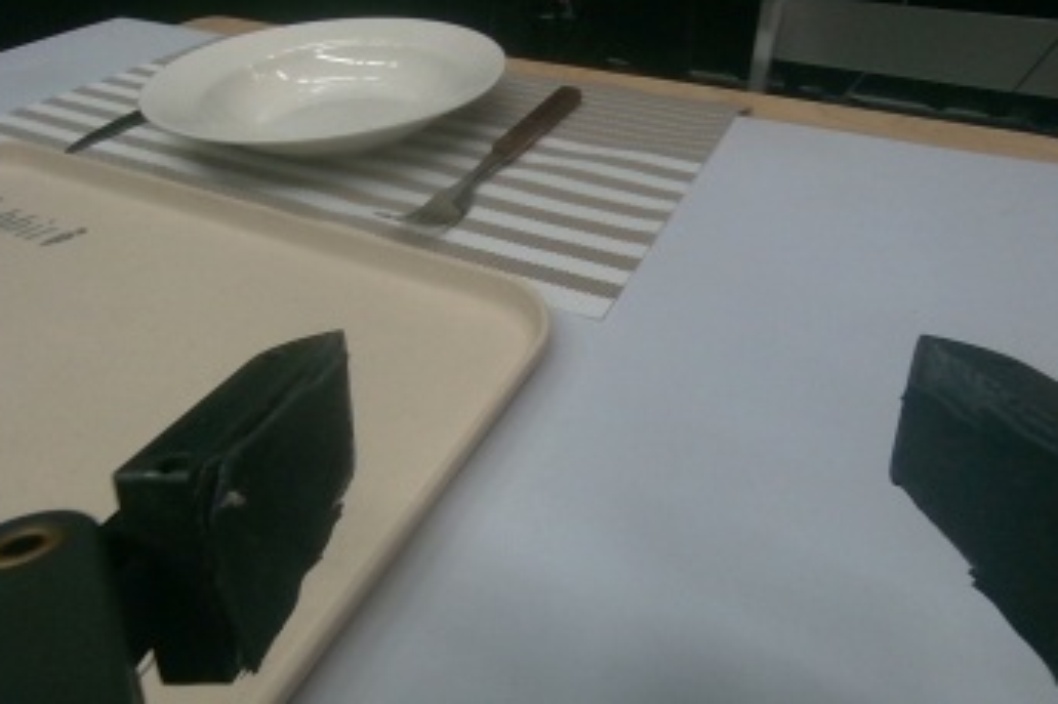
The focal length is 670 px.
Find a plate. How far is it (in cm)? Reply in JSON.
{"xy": [309, 87], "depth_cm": 45.3}
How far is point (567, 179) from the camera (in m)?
0.364
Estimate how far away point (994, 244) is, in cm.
31.1
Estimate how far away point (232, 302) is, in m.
0.280
